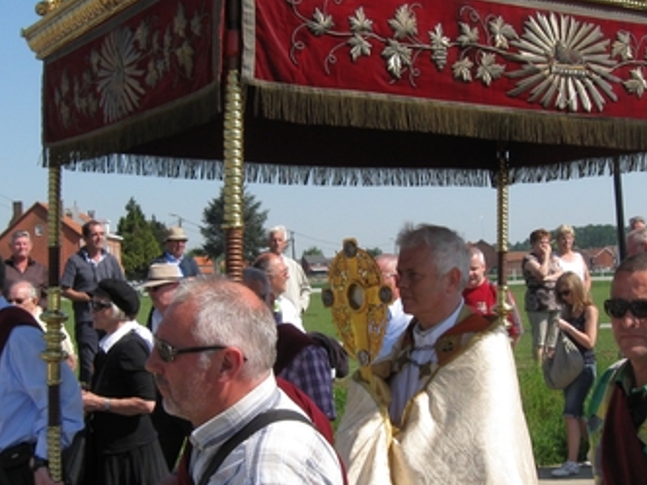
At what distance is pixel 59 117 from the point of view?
491cm

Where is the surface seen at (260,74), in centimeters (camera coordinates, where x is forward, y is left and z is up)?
(349, 22, 57)

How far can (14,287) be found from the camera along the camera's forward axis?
21.6ft

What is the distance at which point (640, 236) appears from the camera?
6.16m

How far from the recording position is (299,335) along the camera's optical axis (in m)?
4.63

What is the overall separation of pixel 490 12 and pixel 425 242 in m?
1.01

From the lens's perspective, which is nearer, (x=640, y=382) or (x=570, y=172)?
(x=640, y=382)

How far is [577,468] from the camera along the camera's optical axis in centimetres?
884

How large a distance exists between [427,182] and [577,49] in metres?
2.18

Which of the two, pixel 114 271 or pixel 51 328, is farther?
pixel 114 271

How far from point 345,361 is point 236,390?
349 cm

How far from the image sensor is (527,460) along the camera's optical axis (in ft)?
10.8

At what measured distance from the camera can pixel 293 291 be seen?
8339 mm

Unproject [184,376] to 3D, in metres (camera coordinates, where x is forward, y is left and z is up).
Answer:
(2.11, 0.29, -0.28)

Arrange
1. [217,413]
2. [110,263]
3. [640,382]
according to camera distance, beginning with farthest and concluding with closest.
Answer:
[110,263]
[640,382]
[217,413]

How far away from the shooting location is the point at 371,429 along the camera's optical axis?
3.31 metres

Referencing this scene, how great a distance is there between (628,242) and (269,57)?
376 centimetres

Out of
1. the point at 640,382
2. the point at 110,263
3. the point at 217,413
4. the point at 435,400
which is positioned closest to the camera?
the point at 217,413

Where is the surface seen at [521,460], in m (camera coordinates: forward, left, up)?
(3.24, -0.63, -0.69)

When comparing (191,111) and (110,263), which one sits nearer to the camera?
(191,111)

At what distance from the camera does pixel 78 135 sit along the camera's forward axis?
4.70 m

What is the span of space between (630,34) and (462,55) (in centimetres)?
83

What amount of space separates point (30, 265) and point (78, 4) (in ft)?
20.4
